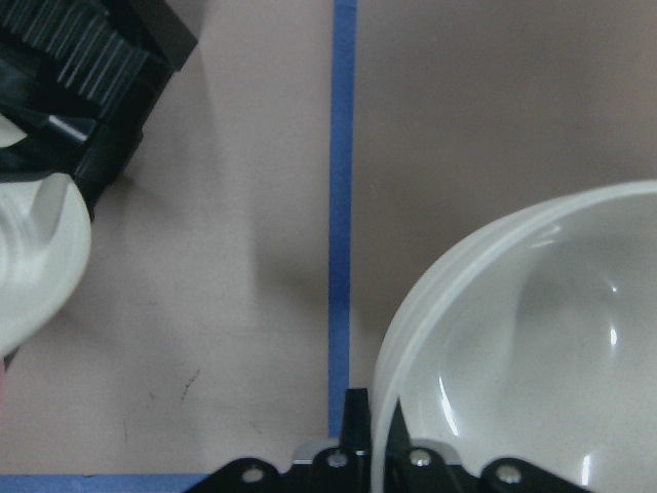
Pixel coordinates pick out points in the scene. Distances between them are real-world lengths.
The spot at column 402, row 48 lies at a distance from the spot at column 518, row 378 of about 14.8 centimetres.
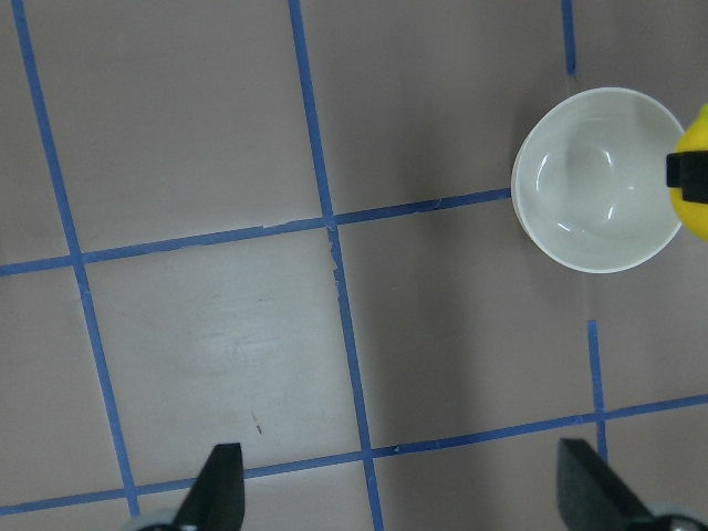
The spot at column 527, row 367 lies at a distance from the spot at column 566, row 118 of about 24.0 centimetres.
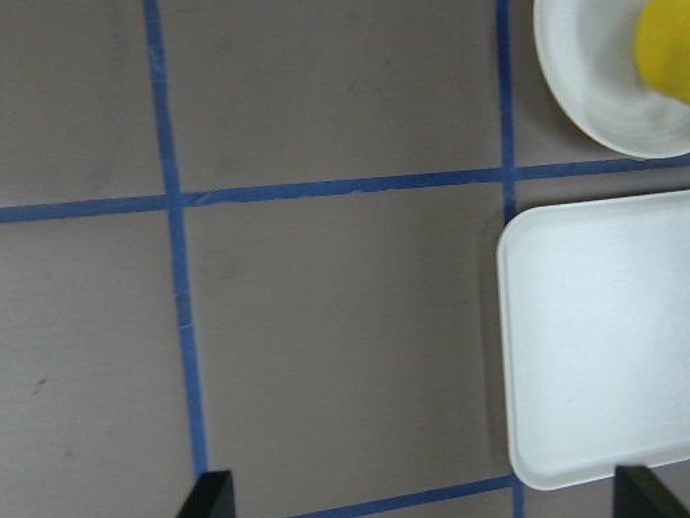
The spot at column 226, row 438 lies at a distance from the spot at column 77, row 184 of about 19.8 centimetres.
